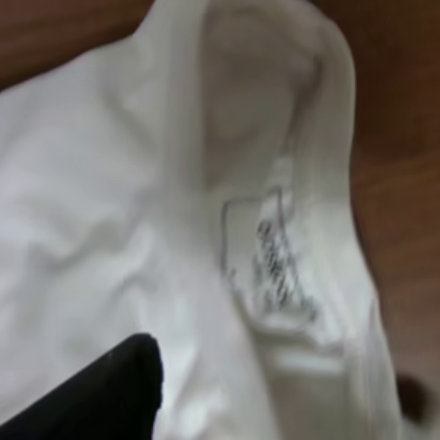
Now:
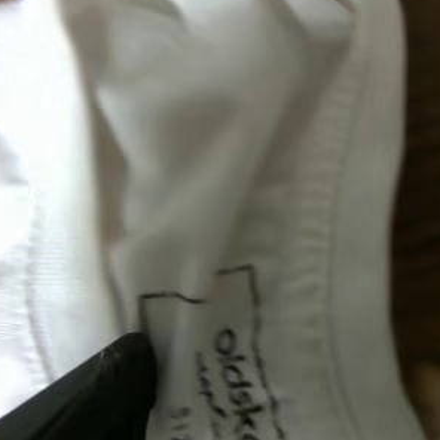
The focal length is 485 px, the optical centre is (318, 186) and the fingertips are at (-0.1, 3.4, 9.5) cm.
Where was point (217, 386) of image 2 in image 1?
[259, 256]
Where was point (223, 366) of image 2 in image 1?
[262, 240]
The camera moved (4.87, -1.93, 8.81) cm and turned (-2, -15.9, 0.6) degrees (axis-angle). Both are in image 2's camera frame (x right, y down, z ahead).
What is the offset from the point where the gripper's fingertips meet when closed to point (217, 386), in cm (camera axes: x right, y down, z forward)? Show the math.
Match in image 1: (259, 256)
Lens distortion: small
Without the rotation = (259, 256) rotated by (2, 15.9, -0.6) degrees = (395, 239)
Shift in x = 395 - 217 = 178 px
Pixels from centre = 395 - 318 = 77 px
Depth = (focal length · move right - pixels from centre · move ahead) / shift = (485 · 4.87 - 77 · 8.81) / 178 = (2361.95 - 678.37) / 178 = 1683.58 / 178 = 9.5 cm
Right of the camera = (x - centre x) · depth / focal length = (217 - 318) · 9.5 / 485 = -2.0 cm
Down from the camera = (y - centre y) · depth / focal length = (386 - 186) · 9.5 / 485 = 3.9 cm
From the fingertips = (right, down, depth) - fingertips = (-2.0, 3.9, 9.5) - (-0.1, 3.4, 9.5) = (-1.9, 0.5, 0.0) cm
If I closed now, would that point be between the fingertips? yes
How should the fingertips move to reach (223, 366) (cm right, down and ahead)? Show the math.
Match in image 1: (262, 240)
Lens distortion: small
Without the rotation = (262, 240) rotated by (2, 15.9, -0.6) degrees = (398, 223)
Shift in x = 398 - 223 = 175 px
Pixels from centre = 398 - 318 = 80 px
Depth = (focal length · move right - pixels from centre · move ahead) / shift = (485 · 4.87 - 80 · 8.81) / 175 = (2361.95 - 704.8) / 175 = 1657.15 / 175 = 9.5 cm
Right of the camera = (x - centre x) · depth / focal length = (223 - 318) · 9.5 / 485 = -1.9 cm
Down from the camera = (y - centre y) · depth / focal length = (366 - 186) · 9.5 / 485 = 3.5 cm
From the fingertips = (right, down, depth) - fingertips = (-1.9, 3.5, 9.5) - (-0.1, 3.4, 9.5) = (-1.8, 0.1, 0.0) cm
If I closed now, would that point be between the fingertips? yes
